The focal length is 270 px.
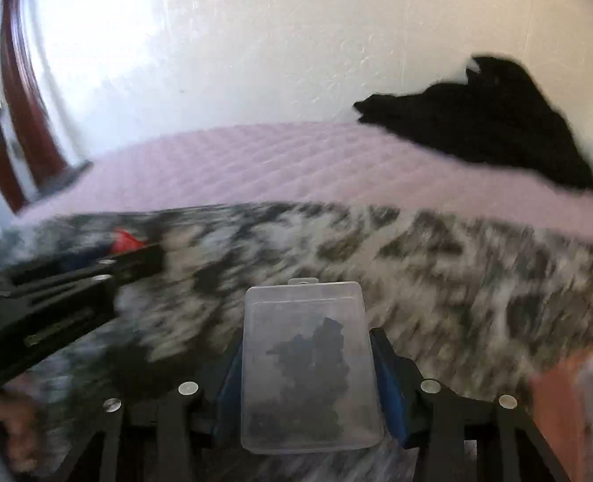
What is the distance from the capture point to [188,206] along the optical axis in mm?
215

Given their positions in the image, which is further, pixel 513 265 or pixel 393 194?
pixel 393 194

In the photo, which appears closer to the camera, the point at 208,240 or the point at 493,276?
the point at 493,276

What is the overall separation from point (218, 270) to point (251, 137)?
206mm

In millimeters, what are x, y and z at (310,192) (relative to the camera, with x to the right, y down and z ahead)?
(11, -38, 210)

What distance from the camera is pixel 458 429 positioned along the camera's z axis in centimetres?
4.9

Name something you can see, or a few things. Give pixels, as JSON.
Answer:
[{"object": "clear plastic box", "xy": [307, 364]}, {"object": "red toy", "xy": [124, 241]}]

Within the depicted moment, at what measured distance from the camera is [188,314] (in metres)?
0.14

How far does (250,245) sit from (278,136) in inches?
7.17

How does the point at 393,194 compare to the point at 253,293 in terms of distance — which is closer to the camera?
the point at 253,293

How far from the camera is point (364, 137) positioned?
11.23 inches

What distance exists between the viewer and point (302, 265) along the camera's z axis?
0.514 feet

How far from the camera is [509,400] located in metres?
0.05

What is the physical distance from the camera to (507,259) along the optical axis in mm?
145

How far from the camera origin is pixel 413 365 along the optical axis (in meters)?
0.08

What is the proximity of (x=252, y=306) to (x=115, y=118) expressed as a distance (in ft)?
1.94

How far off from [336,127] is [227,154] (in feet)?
0.44

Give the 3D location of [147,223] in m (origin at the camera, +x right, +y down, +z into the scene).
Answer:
(-0.125, -0.017, 0.204)
